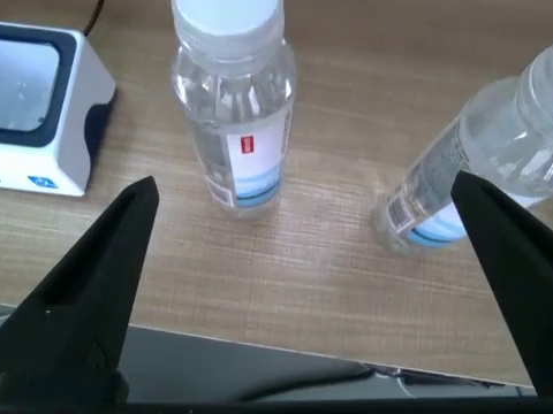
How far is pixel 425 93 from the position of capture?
352 millimetres

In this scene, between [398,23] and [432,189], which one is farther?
[398,23]

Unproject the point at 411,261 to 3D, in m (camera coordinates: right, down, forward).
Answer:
(0.110, 0.045, 0.307)

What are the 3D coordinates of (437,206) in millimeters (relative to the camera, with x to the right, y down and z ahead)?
(91, 0, 213)

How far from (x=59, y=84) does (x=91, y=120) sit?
38 mm

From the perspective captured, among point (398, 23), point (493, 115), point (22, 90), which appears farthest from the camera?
point (398, 23)

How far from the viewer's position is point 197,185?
1.055 feet

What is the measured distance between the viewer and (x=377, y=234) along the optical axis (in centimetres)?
30.6

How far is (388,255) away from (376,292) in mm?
33

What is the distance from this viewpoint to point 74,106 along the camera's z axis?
0.888ft

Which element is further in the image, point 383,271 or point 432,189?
point 383,271

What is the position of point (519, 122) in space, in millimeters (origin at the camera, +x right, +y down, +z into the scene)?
(97, -34, 149)

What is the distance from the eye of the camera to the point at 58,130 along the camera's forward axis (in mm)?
258

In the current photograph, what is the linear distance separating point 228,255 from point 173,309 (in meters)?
0.059

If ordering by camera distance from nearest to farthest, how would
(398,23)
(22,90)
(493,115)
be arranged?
(493,115), (22,90), (398,23)

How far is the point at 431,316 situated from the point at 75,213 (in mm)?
298

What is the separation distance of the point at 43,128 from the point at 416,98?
311 millimetres

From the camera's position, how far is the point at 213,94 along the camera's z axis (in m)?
0.161

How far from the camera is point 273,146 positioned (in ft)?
0.661

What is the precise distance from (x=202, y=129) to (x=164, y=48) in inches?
8.83

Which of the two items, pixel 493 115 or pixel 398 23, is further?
pixel 398 23

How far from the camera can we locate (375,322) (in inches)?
11.43

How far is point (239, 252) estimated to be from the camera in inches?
11.98
